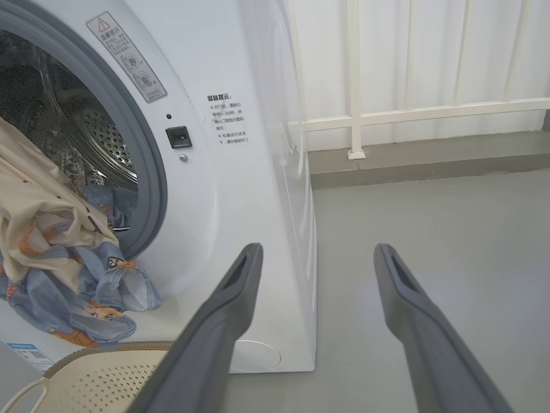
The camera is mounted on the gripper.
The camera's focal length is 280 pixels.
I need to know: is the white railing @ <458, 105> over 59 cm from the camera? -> Yes
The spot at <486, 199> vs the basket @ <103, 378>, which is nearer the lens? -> The basket @ <103, 378>
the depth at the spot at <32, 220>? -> Roughly 29 cm
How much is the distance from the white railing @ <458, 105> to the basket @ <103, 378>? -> Roughly 127 cm
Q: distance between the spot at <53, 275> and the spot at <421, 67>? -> Roughly 112 cm
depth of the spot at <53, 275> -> Roughly 32 cm
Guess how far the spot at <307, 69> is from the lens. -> Roughly 96 cm
